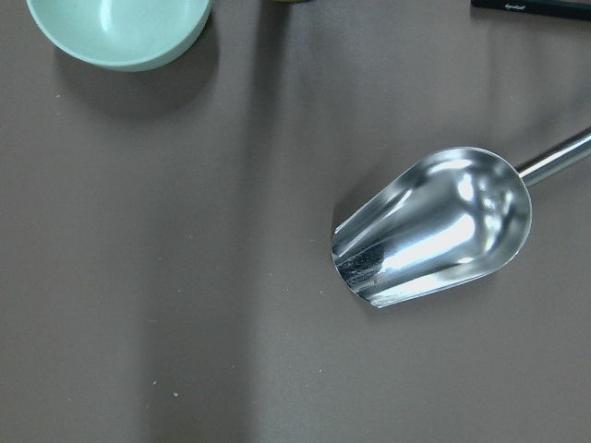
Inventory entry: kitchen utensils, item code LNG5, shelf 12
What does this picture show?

A shiny metal scoop lies on a grey-brown surface, with a pale green bowl and parts of a black object and a yellow object at the top edge.

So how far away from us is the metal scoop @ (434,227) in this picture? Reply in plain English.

The depth is 32.7 centimetres.

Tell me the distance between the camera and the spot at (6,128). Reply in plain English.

Approximately 34.9 centimetres.

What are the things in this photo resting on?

They are resting on a plain, flat, grey-brown surface.

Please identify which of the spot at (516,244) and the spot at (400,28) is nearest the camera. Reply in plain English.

The spot at (516,244), by the look of it.

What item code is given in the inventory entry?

LNG5

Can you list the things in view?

Metal scoop, pale green bowl, black object, partly visible yellow object

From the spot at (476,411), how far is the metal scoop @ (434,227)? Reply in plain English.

Estimated: 15.3 centimetres.

